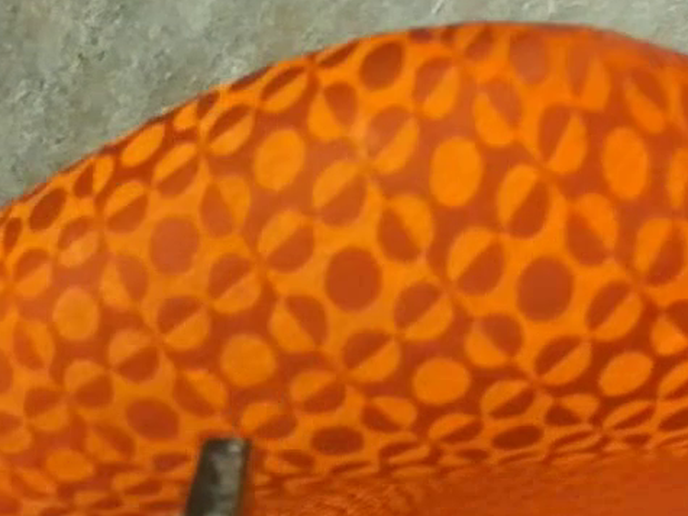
Find the distance between the spot at 29,158 and the camera. No need to be exact. -> About 1535 millimeters.
Need to know if the spot at 462,397 is further from the camera than the spot at 60,68. Write 1 for yes and 0 for no. -> 0
distance from camera to the spot at 669,367? No need to be exact. -> About 225 millimeters.
Can you tell how far the spot at 484,261 is from the camera? No need to be exact. -> About 211 millimeters.
